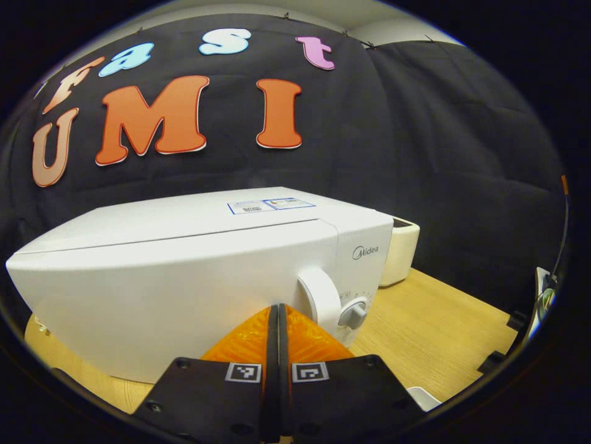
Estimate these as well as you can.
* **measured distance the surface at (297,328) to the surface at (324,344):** 21 mm
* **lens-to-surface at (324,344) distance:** 89 mm
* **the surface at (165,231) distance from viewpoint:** 118 mm
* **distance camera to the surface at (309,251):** 128 mm
